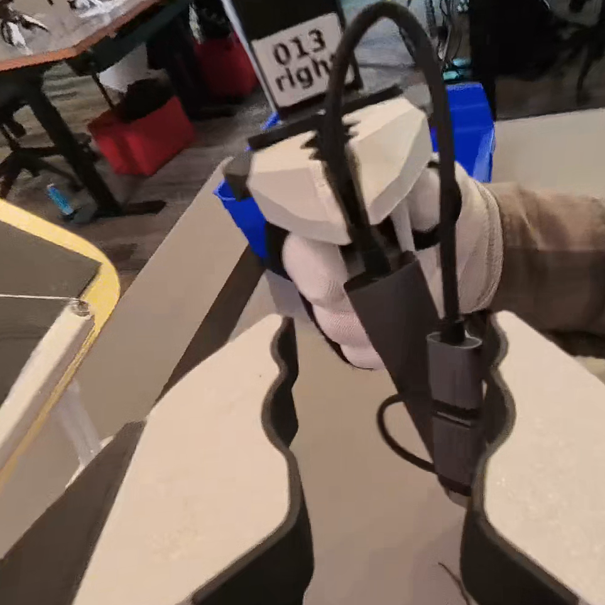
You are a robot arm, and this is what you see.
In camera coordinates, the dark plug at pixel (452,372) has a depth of 13 centimetres.
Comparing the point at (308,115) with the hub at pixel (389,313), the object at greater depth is the point at (308,115).
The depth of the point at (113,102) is 381 centimetres.
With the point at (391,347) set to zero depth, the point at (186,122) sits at 297 centimetres.
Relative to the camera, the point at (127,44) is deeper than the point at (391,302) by 235 centimetres.
